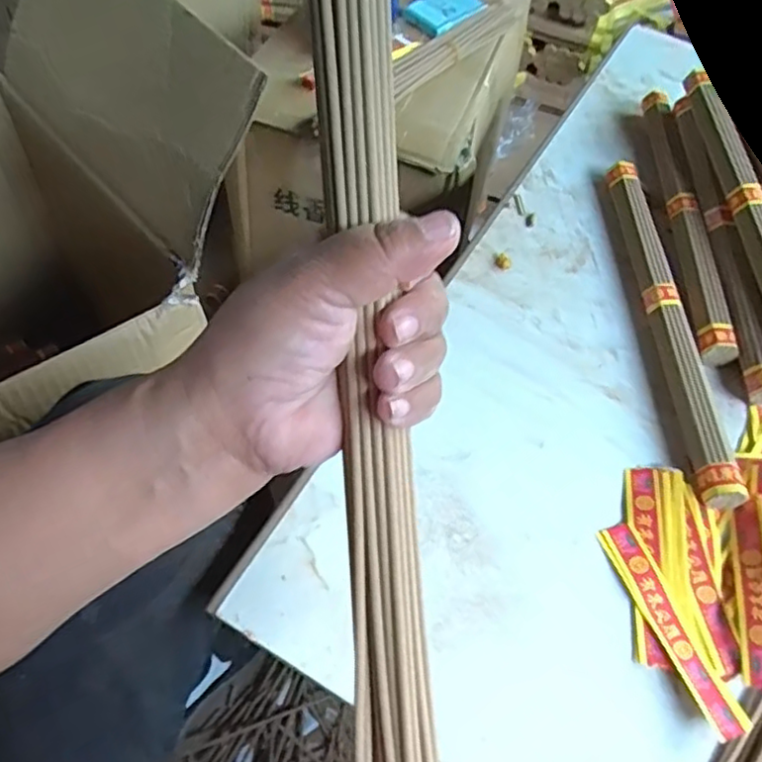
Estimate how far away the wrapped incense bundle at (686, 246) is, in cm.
56.4
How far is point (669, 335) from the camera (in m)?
0.490
